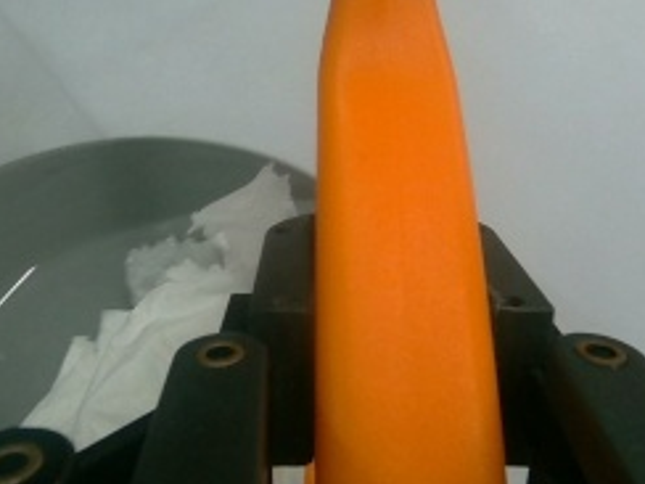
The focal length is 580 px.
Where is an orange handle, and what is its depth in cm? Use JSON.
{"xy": [408, 405], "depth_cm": 6.9}
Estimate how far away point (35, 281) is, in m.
0.219
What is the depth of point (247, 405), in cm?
6.3
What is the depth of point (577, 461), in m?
0.066
